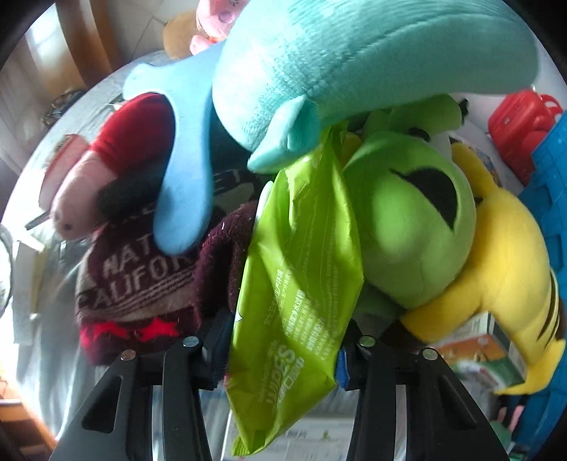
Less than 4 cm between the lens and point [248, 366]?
No

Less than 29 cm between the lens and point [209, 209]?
Yes

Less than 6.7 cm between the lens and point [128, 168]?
No

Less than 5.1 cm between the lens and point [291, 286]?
No

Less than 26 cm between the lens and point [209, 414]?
Yes

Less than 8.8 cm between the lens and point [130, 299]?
No

